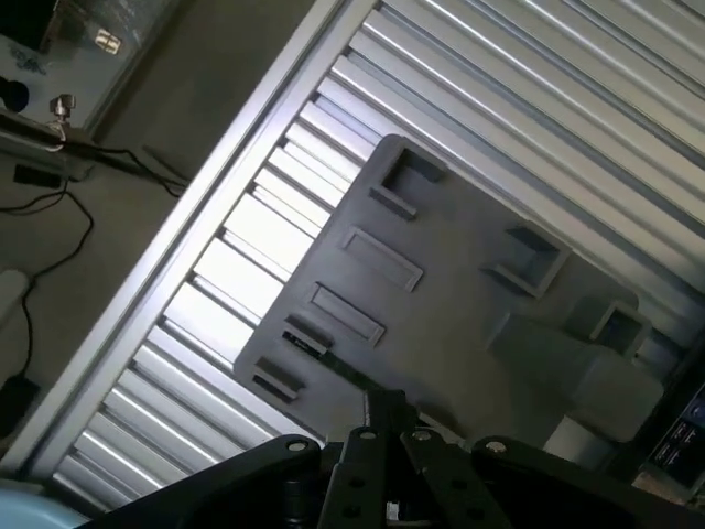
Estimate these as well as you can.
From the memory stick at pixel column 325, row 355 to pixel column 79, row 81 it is 110.6 cm.
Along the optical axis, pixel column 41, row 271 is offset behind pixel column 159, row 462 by 91.1 cm.
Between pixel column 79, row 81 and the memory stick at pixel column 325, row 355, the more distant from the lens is pixel column 79, row 81.
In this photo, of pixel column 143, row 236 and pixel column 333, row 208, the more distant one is pixel column 143, row 236.
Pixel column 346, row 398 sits 30.8 cm from the camera.
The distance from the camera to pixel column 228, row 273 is 31.8 cm.
